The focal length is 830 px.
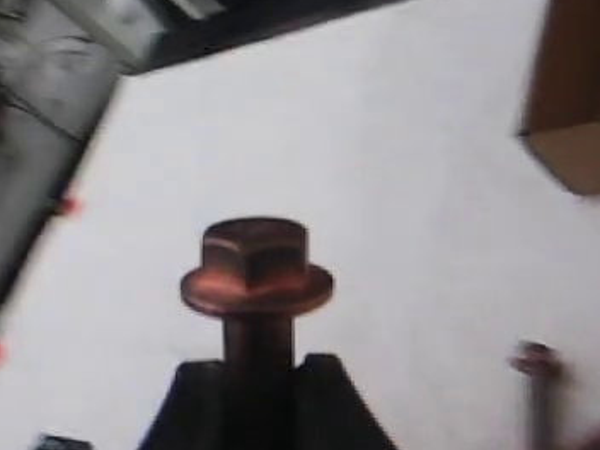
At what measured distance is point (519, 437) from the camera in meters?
0.41

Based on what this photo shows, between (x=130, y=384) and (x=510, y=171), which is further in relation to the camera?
(x=130, y=384)

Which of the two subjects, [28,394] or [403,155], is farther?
[28,394]

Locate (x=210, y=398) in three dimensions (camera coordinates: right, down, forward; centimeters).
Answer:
(-1.1, 2.1, 10.4)

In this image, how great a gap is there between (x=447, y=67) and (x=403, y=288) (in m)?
0.21

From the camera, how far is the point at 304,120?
30.79 inches

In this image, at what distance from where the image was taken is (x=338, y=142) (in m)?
0.71

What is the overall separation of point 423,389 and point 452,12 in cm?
35.4

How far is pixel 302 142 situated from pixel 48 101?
182.3 centimetres

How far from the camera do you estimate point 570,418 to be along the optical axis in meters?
0.39

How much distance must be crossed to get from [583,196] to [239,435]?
1.302ft

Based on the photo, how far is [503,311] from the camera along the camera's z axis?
1.508 ft

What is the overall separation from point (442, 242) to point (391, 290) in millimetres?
44

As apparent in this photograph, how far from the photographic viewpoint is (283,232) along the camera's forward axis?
0.335ft

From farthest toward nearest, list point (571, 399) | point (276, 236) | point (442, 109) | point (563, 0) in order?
1. point (442, 109)
2. point (563, 0)
3. point (571, 399)
4. point (276, 236)

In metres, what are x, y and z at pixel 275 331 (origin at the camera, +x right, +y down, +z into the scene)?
(-0.003, 0.013, 0.102)

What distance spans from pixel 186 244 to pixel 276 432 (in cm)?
71.2

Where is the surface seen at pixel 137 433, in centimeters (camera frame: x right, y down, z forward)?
(-12.7, 16.2, 65.6)

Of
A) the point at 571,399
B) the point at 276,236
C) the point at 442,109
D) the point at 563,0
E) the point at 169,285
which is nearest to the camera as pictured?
the point at 276,236

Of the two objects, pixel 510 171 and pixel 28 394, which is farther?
pixel 28 394

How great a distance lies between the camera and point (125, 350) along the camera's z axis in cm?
76.2

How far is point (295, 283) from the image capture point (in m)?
0.10

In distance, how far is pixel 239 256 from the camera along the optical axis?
0.10 m
